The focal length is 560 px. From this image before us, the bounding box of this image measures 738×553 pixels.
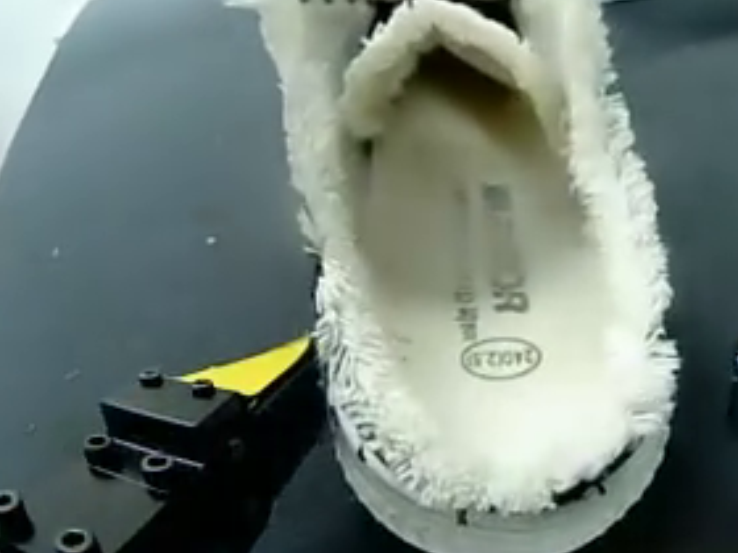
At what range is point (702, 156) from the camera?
0.622 ft

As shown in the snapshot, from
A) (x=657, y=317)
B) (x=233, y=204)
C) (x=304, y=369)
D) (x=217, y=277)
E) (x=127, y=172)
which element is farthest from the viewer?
(x=127, y=172)

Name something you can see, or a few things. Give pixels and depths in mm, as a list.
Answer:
- shoe [478, 243]: 129 mm

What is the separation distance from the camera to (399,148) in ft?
0.45

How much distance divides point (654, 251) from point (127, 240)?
0.19 metres

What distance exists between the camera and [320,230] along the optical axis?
0.397ft

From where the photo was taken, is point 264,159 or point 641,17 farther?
point 641,17

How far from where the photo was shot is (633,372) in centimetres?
8.3

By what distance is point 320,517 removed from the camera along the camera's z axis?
126 millimetres

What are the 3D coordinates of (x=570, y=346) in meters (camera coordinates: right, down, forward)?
(0.041, 0.016, 0.112)

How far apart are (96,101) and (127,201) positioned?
0.13 meters

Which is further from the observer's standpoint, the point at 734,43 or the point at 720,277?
the point at 734,43

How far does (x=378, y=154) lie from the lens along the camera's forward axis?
5.33 inches

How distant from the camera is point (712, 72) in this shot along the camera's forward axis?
0.23 m

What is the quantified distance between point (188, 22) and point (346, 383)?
0.39 m

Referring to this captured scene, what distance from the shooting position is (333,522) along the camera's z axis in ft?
0.41

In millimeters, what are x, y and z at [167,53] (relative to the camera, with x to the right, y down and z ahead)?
(-148, -142, 349)

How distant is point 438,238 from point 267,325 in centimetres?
6.7
